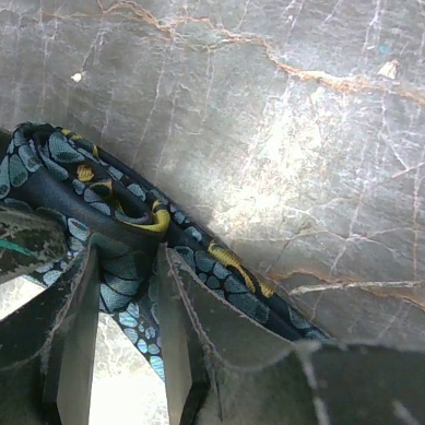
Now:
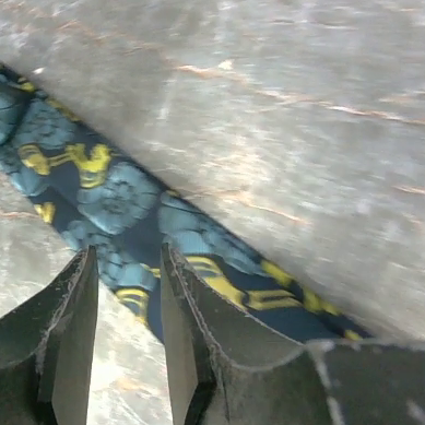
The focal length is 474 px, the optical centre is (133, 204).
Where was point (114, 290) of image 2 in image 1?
hidden
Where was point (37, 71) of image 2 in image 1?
[75, 77]
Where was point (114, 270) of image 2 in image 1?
hidden
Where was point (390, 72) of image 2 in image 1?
out of view
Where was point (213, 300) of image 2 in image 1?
on the gripper
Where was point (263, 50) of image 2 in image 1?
out of view
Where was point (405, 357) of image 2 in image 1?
on the gripper
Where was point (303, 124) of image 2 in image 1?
out of view
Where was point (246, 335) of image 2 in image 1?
on the gripper
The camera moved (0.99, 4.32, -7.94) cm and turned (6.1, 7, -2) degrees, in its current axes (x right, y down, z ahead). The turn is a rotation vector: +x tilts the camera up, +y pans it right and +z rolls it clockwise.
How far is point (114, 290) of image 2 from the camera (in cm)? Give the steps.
Match in image 1: hidden, so can't triangulate
Depth by eye ≈ 22.2 cm
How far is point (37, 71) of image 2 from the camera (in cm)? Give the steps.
Match in image 1: (75, 77)
Lens distortion: small
With the camera's turn undone = (75, 77) rotated by (-6.1, -7, 2) degrees = (21, 125)
Disparity in y = 125 − 71 = 54 px
Pixels from centre = 125 − 204 = -79 px
Depth = (focal length × move down − pixels from centre × move ahead) / disparity = (474 × 4.32 − (-79) × (-7.94)) / 54 = (2047.68 − 627.26) / 54 = 1420.42 / 54 = 26.3 cm
